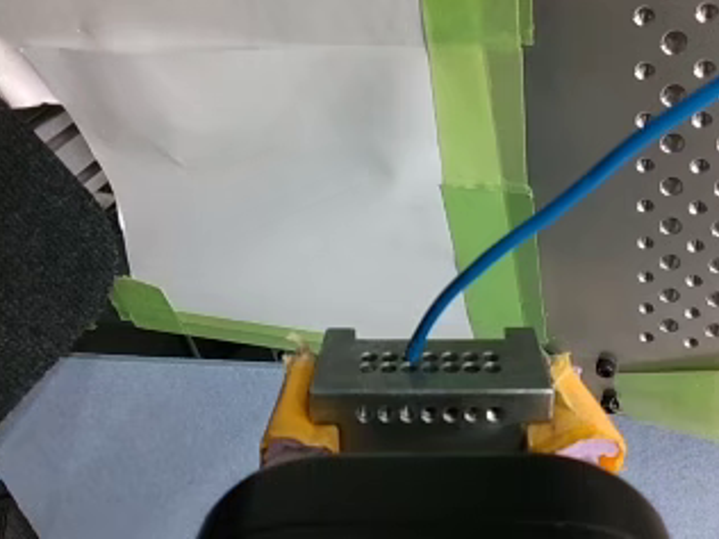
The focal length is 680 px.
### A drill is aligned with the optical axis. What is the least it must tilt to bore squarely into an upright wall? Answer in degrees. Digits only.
39

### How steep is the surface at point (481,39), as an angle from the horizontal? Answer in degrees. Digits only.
1

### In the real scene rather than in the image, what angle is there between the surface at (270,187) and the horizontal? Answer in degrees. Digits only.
7

